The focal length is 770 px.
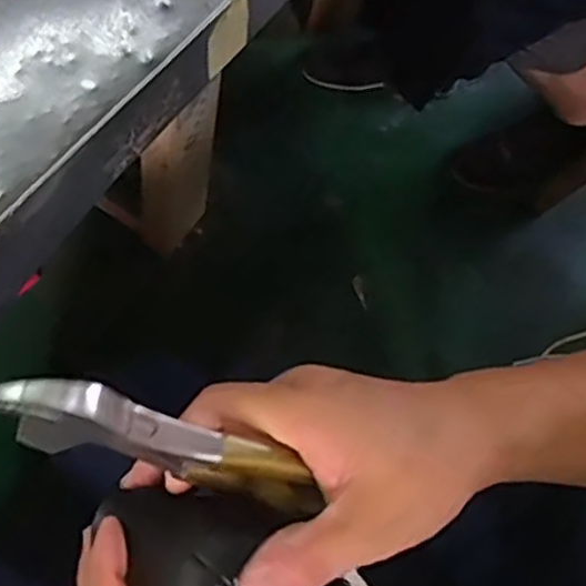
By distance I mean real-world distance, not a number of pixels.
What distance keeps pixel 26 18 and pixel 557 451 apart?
1.181 ft

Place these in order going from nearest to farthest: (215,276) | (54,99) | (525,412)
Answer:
(525,412) < (54,99) < (215,276)

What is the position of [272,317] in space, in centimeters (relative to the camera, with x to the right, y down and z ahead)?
(-3.2, 3.5, 116.2)

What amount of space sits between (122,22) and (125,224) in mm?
672

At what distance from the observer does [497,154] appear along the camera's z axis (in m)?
1.24

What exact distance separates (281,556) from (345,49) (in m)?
1.20

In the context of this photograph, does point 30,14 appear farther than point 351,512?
Yes

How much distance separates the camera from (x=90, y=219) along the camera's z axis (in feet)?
3.57

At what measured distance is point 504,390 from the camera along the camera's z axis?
0.35 metres

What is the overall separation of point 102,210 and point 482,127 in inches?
27.40

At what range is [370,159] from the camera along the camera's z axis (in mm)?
1274

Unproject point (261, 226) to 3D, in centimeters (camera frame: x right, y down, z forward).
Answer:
(-4.9, -10.2, 116.9)

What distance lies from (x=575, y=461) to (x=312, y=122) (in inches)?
38.58

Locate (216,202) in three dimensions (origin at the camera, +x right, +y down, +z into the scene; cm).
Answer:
(-11.6, -13.8, 115.9)

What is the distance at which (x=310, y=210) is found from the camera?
120.0 centimetres

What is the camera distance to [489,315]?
121.0 centimetres

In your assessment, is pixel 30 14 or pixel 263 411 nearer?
pixel 263 411

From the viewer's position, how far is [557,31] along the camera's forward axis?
2.959 ft

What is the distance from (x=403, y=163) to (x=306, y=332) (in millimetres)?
346

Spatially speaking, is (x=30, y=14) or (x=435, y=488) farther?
(x=30, y=14)

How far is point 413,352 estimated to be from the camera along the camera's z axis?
117.5 cm

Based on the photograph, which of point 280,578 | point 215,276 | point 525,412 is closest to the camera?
point 280,578

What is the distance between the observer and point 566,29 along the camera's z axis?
0.90m
